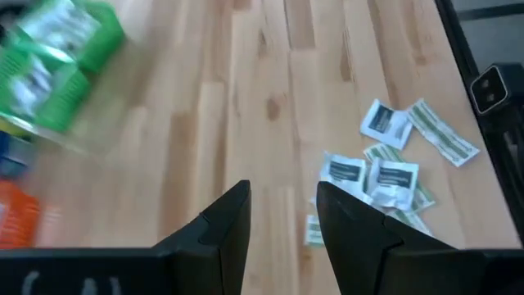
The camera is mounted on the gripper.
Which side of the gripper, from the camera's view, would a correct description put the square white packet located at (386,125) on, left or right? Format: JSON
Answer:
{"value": "right"}
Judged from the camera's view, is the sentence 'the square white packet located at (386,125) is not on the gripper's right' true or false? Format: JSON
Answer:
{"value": "false"}
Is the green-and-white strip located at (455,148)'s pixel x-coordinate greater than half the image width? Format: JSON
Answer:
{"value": "yes"}
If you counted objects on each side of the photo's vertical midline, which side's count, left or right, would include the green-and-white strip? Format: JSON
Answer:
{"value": "right"}
